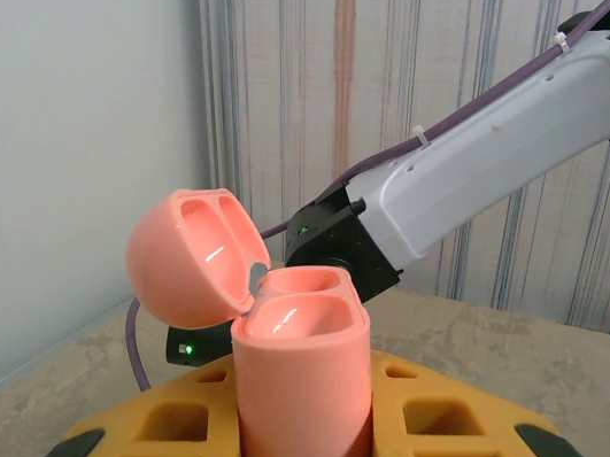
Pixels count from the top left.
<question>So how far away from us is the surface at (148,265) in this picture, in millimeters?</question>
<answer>I'd estimate 67 mm.</answer>
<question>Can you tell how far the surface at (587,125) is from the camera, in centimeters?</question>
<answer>Maybe 26.0 cm.</answer>
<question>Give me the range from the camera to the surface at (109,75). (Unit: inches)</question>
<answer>It's about 27.6 in away.</answer>
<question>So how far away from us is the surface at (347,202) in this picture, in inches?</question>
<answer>Around 11.7 in.</answer>
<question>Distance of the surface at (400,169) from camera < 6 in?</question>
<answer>No.</answer>
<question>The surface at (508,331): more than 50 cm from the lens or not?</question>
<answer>Yes.</answer>
